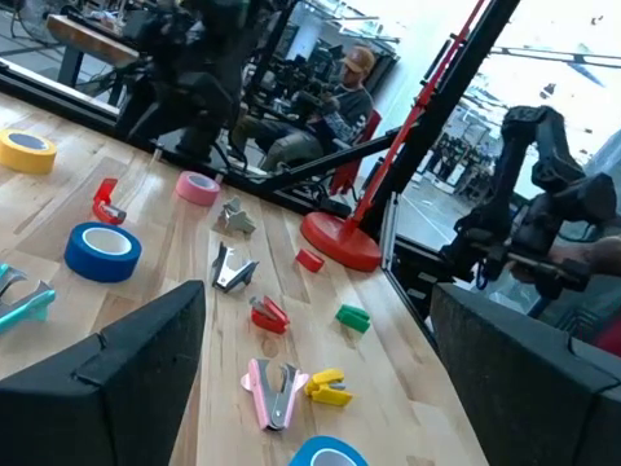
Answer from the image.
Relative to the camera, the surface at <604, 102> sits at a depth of 2818 mm.
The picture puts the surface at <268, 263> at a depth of 519 mm.
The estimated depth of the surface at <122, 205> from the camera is 458 mm.
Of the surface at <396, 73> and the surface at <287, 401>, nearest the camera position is the surface at <287, 401>.
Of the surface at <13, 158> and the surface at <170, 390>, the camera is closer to the surface at <170, 390>.
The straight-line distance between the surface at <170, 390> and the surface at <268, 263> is 441 mm.
